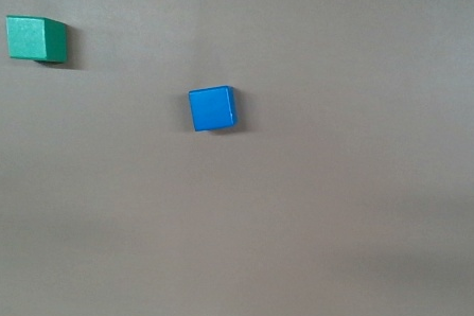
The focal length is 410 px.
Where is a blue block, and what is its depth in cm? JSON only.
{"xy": [213, 109], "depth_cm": 50.4}
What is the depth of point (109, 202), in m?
0.595
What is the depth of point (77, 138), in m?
0.574
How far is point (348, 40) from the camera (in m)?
0.519
